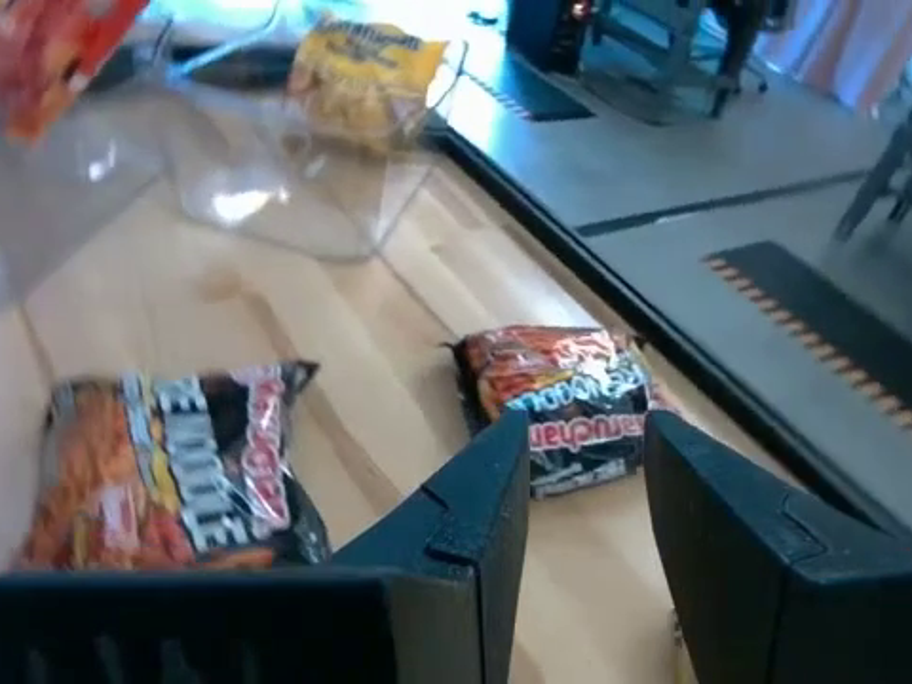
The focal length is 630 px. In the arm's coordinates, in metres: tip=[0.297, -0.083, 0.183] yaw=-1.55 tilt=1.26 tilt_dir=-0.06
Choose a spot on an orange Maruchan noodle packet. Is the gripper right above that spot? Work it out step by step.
Orange Maruchan noodle packet: at (23, 48)
Where the gripper would land: below the picture
Gap right in the picture ≈ -0.269 m
Gap up in the picture ≈ 0.270 m
Picture right, in the arm's axes = (cos(yaw), sin(yaw)) = (cos(-1.55), sin(-1.55)) = (0.021, -1.000)
Picture up, in the arm's axes = (-sin(yaw), cos(yaw)) = (1.000, 0.021)
Move = gap right · picture right + gap up · picture up = -0.269 · (0.021, -1.000) + 0.270 · (1.000, 0.021) = (0.264, 0.275) m
Target = tip + move = (0.297, -0.083) + (0.264, 0.275) = (0.561, 0.192) m
Length of the move = √(0.264² + 0.275²) = 0.381 m
Lined up (within 0.02 m)? 0.381 ≥ 0.02, so no
